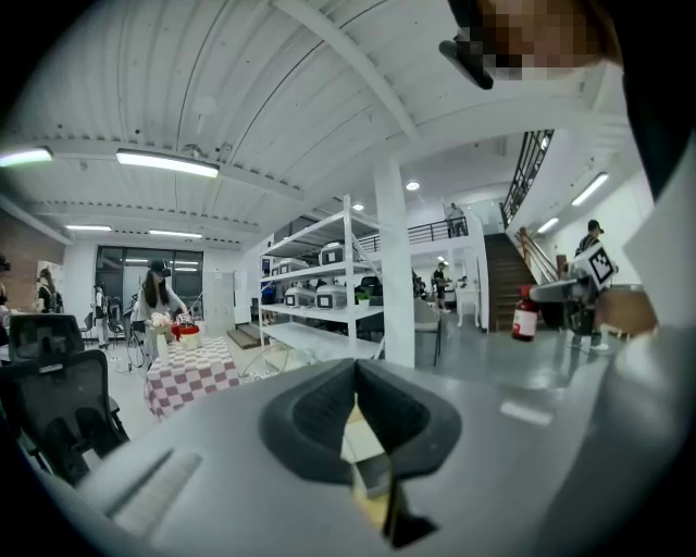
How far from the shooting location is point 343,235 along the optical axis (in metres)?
1.896

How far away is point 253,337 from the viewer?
342.4cm

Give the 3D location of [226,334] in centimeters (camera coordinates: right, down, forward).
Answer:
(-361.6, 164.9, 394.1)

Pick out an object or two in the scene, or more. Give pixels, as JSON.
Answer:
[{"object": "bottle", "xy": [525, 319]}]

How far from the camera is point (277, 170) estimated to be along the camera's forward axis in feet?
6.384

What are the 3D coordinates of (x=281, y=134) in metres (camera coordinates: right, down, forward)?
(-0.764, -1.555, 1.358)

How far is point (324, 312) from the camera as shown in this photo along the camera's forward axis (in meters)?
1.464

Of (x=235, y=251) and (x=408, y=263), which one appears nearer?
(x=408, y=263)

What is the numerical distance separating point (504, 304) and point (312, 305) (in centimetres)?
329.6

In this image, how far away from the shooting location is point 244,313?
14.803 ft

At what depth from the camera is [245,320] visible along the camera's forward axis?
4.519 meters

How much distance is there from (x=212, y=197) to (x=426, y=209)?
296.84 inches

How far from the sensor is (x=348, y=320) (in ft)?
4.039

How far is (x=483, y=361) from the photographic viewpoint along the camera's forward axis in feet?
5.045

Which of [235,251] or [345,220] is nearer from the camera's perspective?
[345,220]

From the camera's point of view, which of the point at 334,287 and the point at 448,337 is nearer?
the point at 334,287

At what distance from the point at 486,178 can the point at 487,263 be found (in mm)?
5167

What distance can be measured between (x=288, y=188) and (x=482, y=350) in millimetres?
3767
